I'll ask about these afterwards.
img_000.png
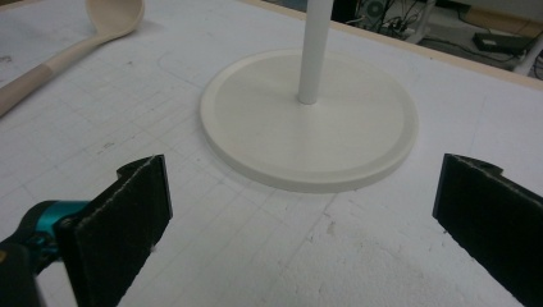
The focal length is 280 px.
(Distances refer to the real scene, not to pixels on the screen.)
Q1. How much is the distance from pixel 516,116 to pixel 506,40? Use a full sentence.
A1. Pixel 506,40 lies at a distance from pixel 516,116 of about 79.5 inches.

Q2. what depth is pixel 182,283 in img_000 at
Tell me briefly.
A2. The camera depth at pixel 182,283 in img_000 is 6.5 inches.

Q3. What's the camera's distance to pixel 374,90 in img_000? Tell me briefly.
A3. The camera depth at pixel 374,90 in img_000 is 11.3 inches.

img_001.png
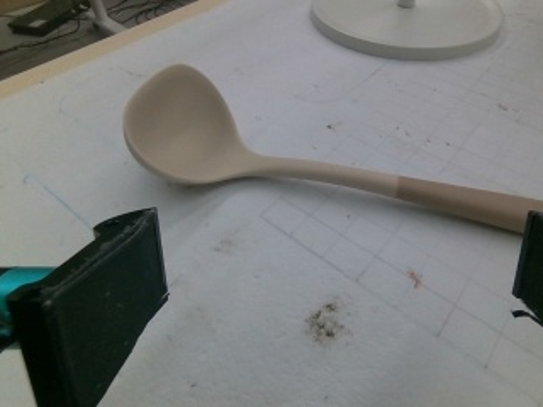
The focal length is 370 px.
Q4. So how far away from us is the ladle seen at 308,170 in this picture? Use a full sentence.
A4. The ladle seen at 308,170 appears at a camera distance of 9.2 inches.

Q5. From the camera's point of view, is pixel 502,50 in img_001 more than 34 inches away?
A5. no

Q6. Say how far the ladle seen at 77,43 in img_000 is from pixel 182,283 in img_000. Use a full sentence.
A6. The actual distance between the ladle seen at 77,43 in img_000 and pixel 182,283 in img_000 is close to 13.0 inches.

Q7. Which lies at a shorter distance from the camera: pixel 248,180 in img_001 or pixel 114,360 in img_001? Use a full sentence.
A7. From the camera's viewpoint, the closer of pixel 248,180 in img_001 and pixel 114,360 in img_001 is pixel 114,360 in img_001.

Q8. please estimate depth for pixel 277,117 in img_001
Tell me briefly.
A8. Pixel 277,117 in img_001 is at a depth of 11.6 inches.

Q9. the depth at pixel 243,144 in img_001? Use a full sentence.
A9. The distance from the camera to pixel 243,144 in img_001 is 10.3 inches.

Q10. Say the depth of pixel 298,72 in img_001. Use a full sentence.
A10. The estimated depth of pixel 298,72 in img_001 from the camera is 13.3 inches.

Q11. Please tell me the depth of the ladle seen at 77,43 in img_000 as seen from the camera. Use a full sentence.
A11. Looking through the camera, the ladle seen at 77,43 in img_000 is about 13.3 inches away.

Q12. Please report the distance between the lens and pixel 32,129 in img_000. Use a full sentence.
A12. The distance between the lens and pixel 32,129 in img_000 is 10.0 inches.

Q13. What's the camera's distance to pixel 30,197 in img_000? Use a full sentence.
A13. The estimated depth of pixel 30,197 in img_000 from the camera is 8.0 inches.

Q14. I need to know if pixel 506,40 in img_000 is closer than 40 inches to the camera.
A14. no

